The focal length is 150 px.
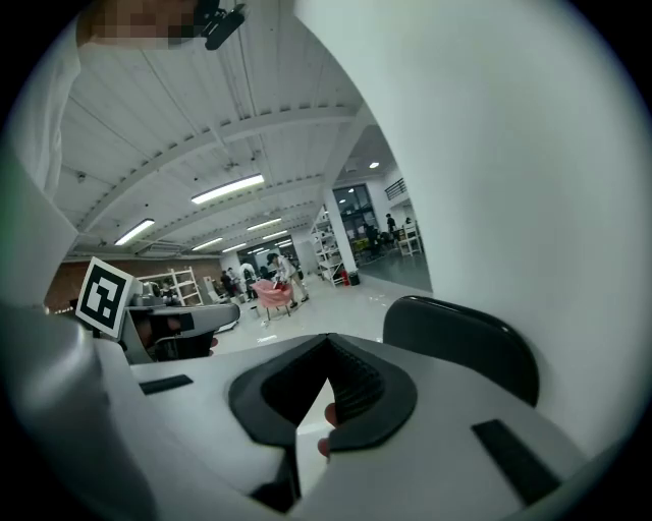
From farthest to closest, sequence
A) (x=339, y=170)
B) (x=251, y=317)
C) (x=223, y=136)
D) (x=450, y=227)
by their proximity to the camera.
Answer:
1. (x=251, y=317)
2. (x=339, y=170)
3. (x=223, y=136)
4. (x=450, y=227)

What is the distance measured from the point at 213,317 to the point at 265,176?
337.2 centimetres

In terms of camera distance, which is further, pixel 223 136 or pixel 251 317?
pixel 251 317

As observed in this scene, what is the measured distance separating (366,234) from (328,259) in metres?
1.488

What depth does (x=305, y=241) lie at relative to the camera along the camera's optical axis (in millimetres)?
5078

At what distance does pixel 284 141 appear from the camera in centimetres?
200.8

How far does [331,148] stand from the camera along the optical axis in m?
2.520

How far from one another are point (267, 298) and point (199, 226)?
2.949 meters

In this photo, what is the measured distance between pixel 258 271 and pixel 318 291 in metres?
2.227

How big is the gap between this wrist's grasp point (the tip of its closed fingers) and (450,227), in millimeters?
284

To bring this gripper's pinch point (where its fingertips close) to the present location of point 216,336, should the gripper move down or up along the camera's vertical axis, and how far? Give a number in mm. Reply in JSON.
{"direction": "down", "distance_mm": 1645}

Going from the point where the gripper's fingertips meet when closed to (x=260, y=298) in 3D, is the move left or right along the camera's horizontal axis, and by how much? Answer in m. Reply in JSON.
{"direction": "left", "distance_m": 1.471}

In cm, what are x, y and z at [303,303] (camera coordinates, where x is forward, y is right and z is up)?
(364.3, -62.2, -107.2)

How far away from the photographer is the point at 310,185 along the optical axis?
3.475 m

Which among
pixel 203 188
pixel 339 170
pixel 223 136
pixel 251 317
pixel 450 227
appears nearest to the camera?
pixel 450 227

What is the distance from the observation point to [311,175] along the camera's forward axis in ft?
11.159

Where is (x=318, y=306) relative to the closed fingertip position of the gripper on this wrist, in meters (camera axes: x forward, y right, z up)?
(3.078, -0.212, -0.946)

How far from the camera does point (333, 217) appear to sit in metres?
4.002

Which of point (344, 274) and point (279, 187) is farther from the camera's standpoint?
point (344, 274)

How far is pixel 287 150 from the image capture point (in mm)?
2229

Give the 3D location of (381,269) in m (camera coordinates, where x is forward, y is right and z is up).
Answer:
(3.508, 1.238, -0.222)

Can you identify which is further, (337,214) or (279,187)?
(337,214)

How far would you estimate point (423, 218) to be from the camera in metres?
0.285

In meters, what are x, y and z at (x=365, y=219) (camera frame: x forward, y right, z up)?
(4.728, 1.155, 1.282)

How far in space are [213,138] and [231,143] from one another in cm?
44.4

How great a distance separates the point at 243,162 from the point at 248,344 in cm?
301.3

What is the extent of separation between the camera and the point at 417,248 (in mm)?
4035
